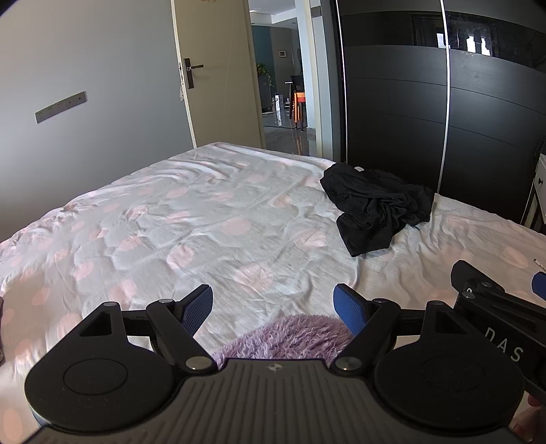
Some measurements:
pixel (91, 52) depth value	111 cm.
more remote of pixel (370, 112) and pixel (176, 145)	Pixel (176, 145).
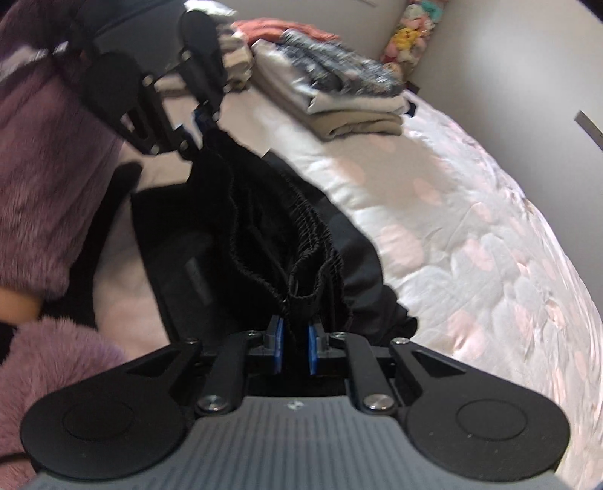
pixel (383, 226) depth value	38 cm.
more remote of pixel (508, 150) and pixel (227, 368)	Pixel (508, 150).
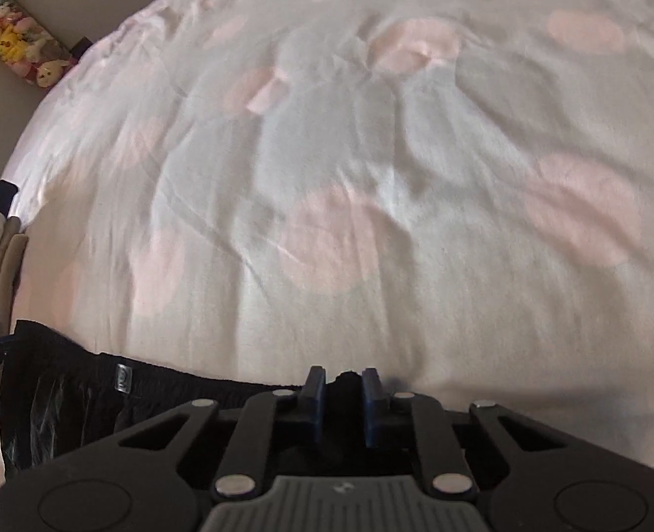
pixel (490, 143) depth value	20 cm.
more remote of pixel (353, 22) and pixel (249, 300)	Pixel (353, 22).
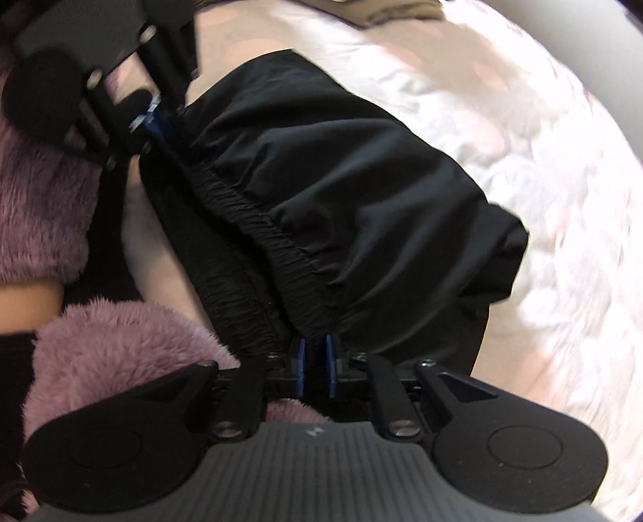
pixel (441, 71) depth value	31 cm.
